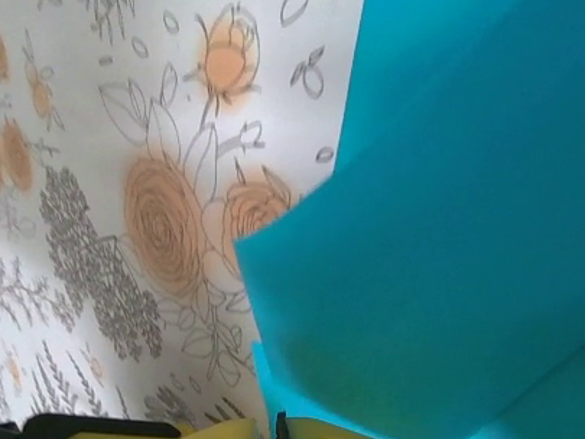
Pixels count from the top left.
the paper at (520,171) distance from lens (m): 0.08
point (371,324) depth (from camera) (m): 0.10
point (384,264) depth (m): 0.10
